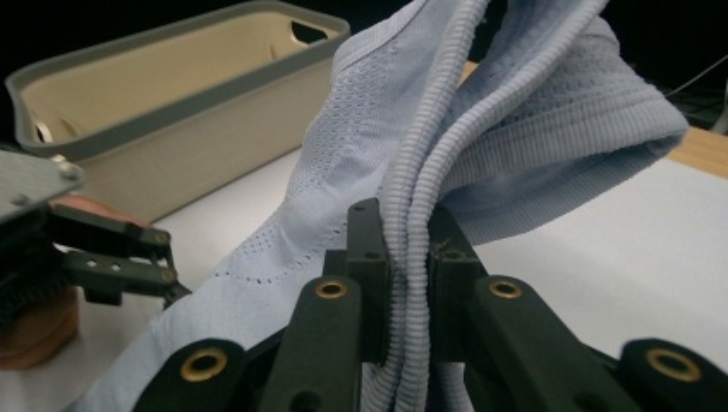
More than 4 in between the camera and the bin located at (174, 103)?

yes

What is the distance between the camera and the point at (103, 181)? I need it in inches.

roughly 10.1 in

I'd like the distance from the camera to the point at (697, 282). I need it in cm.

roughly 21.1 cm

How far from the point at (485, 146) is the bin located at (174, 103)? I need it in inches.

roughly 9.2 in

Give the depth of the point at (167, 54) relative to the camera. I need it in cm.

roughly 40.5 cm

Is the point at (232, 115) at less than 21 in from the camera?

yes

